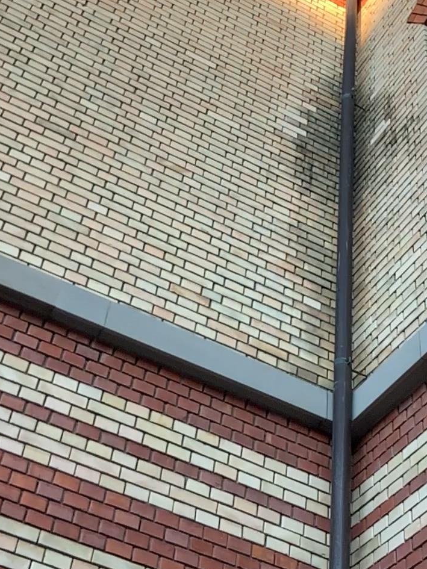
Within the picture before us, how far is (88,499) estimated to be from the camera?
14.6ft

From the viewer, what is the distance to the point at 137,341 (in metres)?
5.02

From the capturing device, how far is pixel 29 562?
416 centimetres

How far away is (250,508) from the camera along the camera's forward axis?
4.83 metres

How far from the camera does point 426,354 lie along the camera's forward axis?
15.9 ft

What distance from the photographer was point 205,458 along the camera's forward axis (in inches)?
192
